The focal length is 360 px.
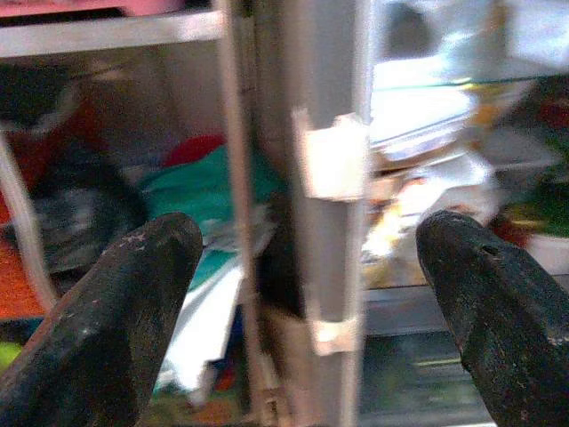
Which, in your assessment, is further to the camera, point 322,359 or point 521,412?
point 322,359

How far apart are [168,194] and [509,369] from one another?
525 millimetres

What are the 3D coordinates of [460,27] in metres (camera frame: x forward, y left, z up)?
(0.306, -0.149, 0.159)

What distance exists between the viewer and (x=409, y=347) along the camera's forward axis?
487 mm

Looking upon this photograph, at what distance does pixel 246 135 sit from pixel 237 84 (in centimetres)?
5.6

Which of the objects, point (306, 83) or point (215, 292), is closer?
point (306, 83)

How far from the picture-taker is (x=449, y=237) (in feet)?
0.28

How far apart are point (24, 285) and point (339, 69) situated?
45.8cm

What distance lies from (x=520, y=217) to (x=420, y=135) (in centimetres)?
16.8

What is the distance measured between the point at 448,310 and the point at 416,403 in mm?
434

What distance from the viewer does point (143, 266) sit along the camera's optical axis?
6.8 cm

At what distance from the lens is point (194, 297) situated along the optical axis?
0.45m

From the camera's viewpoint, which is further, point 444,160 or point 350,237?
point 444,160

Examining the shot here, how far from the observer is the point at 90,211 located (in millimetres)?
431

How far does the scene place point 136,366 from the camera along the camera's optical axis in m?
0.07

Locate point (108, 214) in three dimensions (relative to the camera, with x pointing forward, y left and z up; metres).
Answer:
(0.447, 0.223, -0.004)

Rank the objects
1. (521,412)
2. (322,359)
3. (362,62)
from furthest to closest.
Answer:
(322,359) > (362,62) > (521,412)

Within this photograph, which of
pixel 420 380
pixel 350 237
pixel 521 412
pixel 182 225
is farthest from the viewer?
pixel 420 380

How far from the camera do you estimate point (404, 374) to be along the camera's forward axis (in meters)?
0.47

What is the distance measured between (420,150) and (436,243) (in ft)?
0.93

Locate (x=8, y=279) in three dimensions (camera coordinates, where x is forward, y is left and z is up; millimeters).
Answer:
(411, 322, -79)

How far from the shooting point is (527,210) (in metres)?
0.41

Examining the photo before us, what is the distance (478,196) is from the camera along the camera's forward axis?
352 mm
